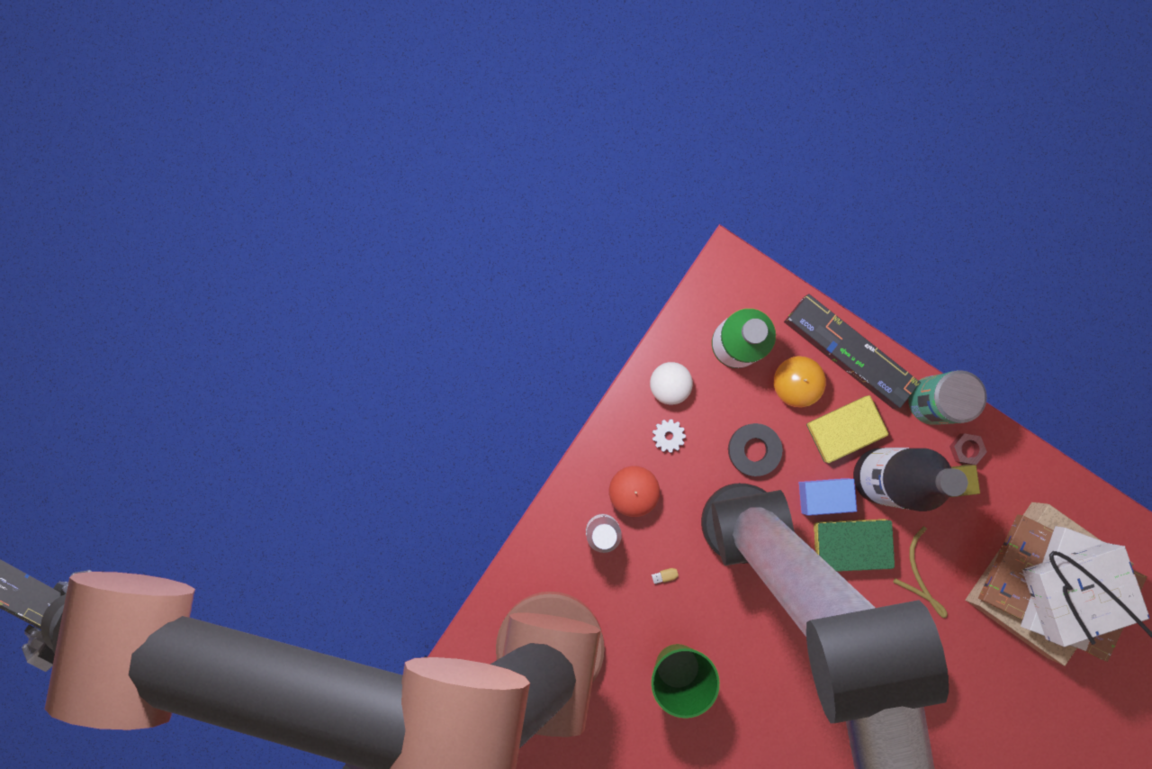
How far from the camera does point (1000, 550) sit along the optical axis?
148.7 cm

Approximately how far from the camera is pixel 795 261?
223.4 cm

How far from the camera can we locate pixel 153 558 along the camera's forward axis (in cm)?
220.2

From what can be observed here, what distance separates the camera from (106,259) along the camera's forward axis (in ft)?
7.333

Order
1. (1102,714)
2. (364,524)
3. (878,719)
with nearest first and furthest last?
1. (878,719)
2. (1102,714)
3. (364,524)

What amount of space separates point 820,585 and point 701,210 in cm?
132.6

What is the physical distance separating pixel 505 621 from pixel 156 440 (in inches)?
40.58

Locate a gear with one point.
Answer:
[673, 430]

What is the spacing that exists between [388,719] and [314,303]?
4.566 ft

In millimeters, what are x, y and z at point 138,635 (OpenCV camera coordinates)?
(-385, 220, 1003)

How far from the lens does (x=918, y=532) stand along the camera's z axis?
1542 millimetres

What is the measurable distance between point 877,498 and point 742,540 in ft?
0.795

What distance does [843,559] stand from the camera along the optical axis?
4.972 feet

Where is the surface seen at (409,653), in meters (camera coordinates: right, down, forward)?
(-0.320, 0.516, 2.192)

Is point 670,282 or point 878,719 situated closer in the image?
point 878,719

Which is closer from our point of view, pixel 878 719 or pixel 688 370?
pixel 878 719

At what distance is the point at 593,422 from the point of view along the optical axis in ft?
5.104

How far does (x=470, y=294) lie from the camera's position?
7.319 feet
